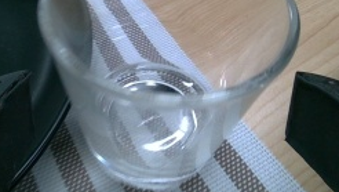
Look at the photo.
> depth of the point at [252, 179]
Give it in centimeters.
approx. 14.9 centimeters
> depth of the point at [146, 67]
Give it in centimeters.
approx. 17.6 centimeters
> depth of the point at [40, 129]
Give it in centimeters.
approx. 12.2 centimeters
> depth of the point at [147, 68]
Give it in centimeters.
approx. 17.5 centimeters
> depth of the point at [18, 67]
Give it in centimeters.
approx. 15.6 centimeters
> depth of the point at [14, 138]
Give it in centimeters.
approx. 8.0 centimeters
